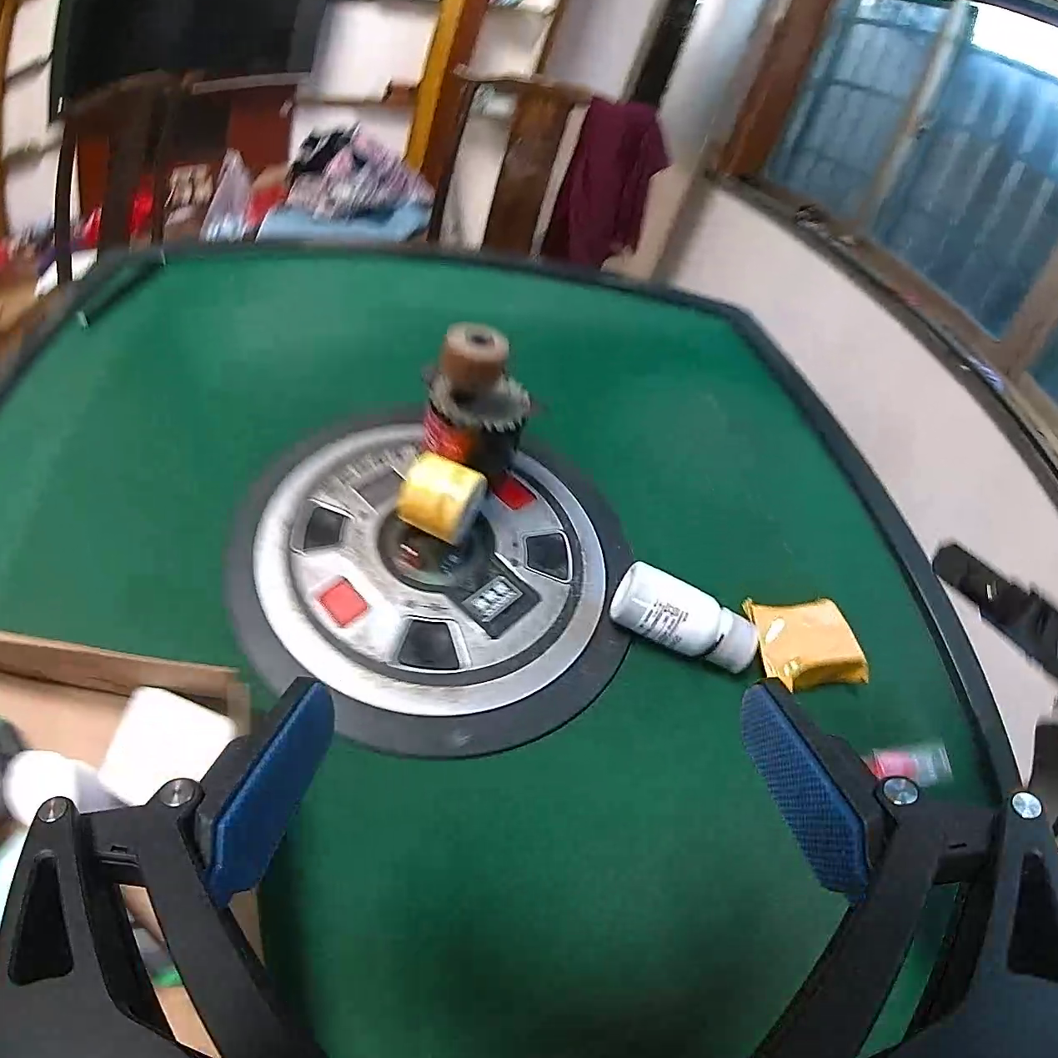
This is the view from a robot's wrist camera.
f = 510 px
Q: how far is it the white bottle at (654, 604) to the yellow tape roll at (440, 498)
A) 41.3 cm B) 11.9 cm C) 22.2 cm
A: B) 11.9 cm
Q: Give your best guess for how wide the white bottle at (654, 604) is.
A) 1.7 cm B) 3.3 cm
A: B) 3.3 cm
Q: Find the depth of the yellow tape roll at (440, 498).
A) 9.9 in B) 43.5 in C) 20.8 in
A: A) 9.9 in
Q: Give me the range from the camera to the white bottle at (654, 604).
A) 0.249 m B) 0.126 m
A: A) 0.249 m
